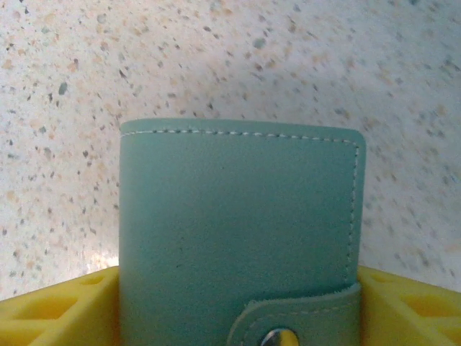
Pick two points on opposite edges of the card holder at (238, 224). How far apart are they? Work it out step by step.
Physical size ≈ 6.2 cm
Opposite edges: (119, 232), (360, 232)
Size in pixels = 360 - 119 = 241 px
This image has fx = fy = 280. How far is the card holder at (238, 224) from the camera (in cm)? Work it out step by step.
Distance from the camera = focal length × physical size / size in pixels = 280 × 6.2 / 241 = 7.2 cm
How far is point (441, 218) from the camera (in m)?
0.114
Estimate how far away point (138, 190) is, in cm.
6.8
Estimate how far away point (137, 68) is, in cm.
11.7
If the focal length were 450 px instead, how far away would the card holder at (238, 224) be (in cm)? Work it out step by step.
Distance from the camera = focal length × physical size / size in pixels = 450 × 6.2 / 241 = 11.6 cm
